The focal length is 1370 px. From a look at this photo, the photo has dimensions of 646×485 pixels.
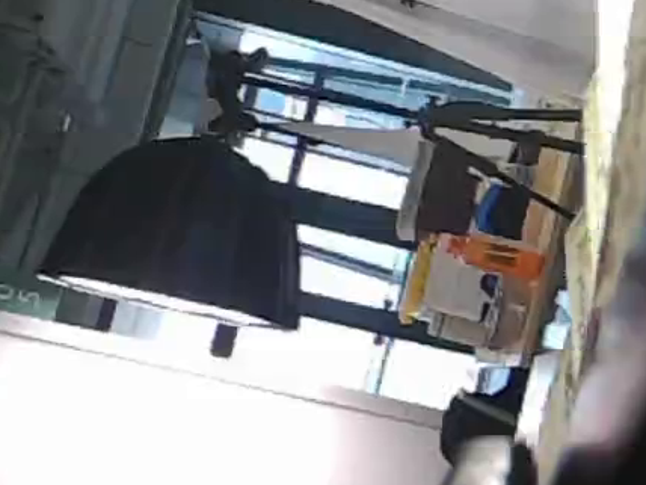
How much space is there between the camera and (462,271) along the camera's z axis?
3.711 m

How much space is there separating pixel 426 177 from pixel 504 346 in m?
0.631

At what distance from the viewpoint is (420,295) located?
12.623 feet

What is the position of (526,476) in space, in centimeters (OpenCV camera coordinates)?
(1.6, 1.8, 10.6)

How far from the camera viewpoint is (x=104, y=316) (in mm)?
5410

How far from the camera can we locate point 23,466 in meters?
4.585

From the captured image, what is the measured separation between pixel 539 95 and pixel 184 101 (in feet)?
10.436

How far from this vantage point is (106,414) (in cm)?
465.1

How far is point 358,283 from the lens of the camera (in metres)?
4.988

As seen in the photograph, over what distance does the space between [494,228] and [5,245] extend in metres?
2.948

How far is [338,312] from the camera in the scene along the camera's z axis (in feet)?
16.055

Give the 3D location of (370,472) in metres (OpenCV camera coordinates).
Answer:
(0.156, 0.746, 4.501)

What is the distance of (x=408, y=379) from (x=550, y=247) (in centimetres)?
165.8

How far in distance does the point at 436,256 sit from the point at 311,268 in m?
1.245

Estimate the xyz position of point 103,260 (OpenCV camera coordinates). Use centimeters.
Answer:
(-64.3, 5.3, 429.5)

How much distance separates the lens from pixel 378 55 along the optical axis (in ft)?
17.886

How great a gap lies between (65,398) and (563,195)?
2075 mm

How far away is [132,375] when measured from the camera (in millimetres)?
4708
